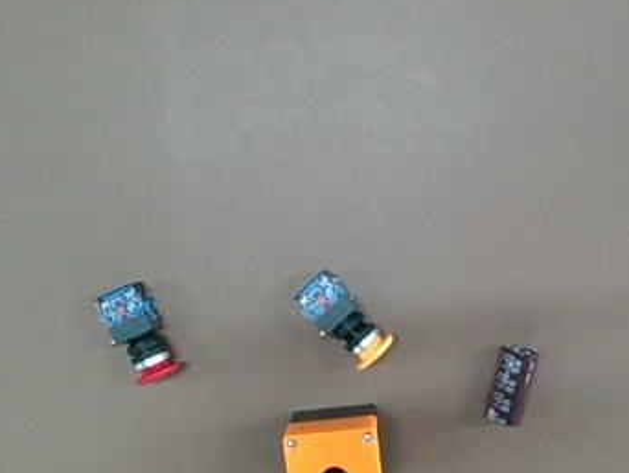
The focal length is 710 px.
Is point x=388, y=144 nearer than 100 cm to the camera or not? Yep
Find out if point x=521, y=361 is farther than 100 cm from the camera Nope
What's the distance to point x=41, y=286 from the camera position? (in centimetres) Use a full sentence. In this image, the depth of point x=41, y=286 is roughly 60.1 cm.
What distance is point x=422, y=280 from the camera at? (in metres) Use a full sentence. Relative to the camera, point x=422, y=280 sits at a depth of 0.572 m.
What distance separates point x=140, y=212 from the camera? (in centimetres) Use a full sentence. Looking through the camera, point x=140, y=212 is about 58.9 cm away.
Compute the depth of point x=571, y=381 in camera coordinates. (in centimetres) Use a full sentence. The estimated depth of point x=571, y=381 from the camera is 56.7 cm.
